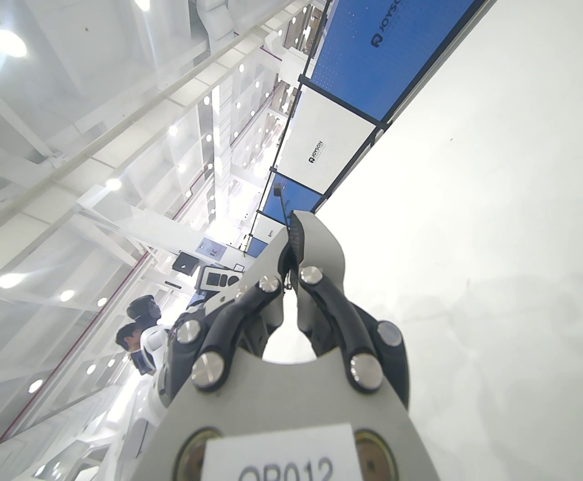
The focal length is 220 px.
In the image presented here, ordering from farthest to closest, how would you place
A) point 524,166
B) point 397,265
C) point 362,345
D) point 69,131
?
point 69,131
point 397,265
point 524,166
point 362,345

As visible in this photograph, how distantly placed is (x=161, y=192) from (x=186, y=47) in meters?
4.811

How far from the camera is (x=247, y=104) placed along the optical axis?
822.7cm

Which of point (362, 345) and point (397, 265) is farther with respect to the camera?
point (397, 265)

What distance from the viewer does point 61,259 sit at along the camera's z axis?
530.6 cm

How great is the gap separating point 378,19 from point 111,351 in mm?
11403

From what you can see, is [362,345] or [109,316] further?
[109,316]

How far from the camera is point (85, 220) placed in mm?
5336

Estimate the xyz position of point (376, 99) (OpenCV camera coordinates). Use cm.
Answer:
(85.4, -135.5, 215.0)

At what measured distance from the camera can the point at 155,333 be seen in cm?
135.0

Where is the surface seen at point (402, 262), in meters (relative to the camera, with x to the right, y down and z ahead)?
(0.119, 0.036, 0.226)

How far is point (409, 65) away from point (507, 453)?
8.418ft

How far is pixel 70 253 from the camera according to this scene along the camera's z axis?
547.5 cm

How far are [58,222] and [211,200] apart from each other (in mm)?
4380

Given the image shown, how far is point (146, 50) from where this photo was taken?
18.908 ft

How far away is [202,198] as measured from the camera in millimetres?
8089

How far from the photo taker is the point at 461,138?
0.746 feet
